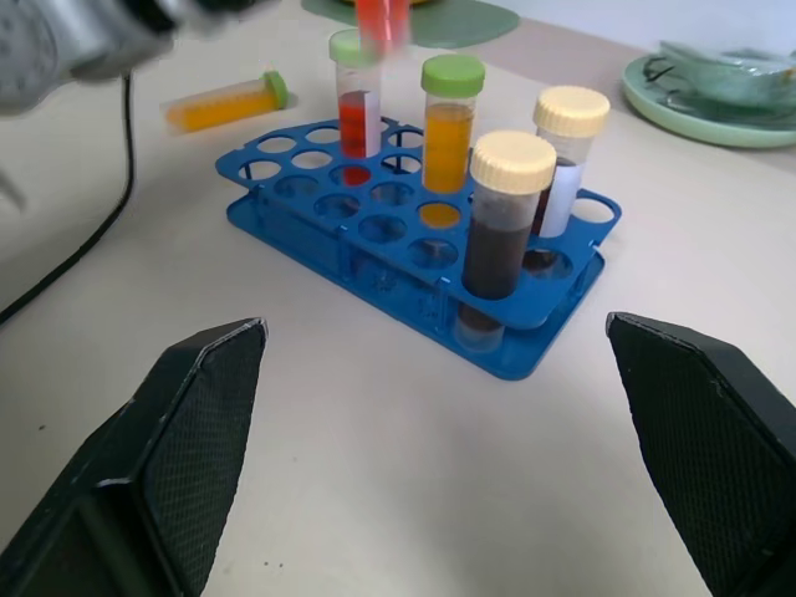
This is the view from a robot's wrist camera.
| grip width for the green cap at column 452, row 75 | 3.3 cm |
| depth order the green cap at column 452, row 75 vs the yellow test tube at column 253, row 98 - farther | The yellow test tube |
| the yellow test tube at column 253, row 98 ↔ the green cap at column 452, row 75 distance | 27.5 cm |
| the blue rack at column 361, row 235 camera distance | 27.9 cm |
